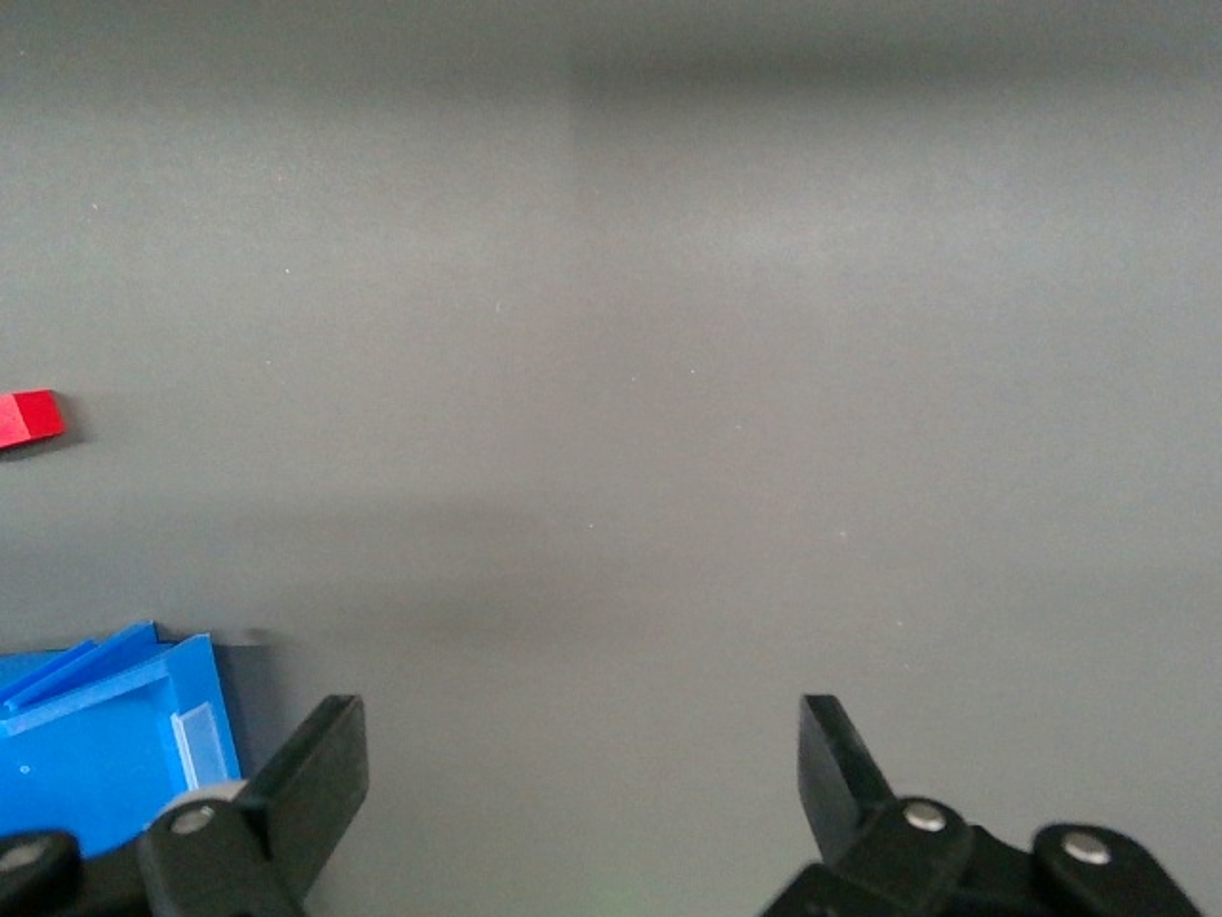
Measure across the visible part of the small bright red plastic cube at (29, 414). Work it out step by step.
Physical size ≈ 3.7 cm
Edges: (26, 391), (33, 441)
Size in the image = √((33 - 26)² + (441 - 391)²) = 50 px
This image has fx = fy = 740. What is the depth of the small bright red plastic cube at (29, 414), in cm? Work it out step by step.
Distance from the camera = focal length · physical size / size in the image = 740 · 3.7 / 50 = 54.8 cm
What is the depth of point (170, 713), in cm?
54.4
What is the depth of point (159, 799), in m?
0.631
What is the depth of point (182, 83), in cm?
51.4
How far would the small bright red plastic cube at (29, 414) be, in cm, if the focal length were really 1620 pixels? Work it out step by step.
Distance from the camera = focal length · physical size / size in the image = 1620 · 3.7 / 50 = 119.9 cm
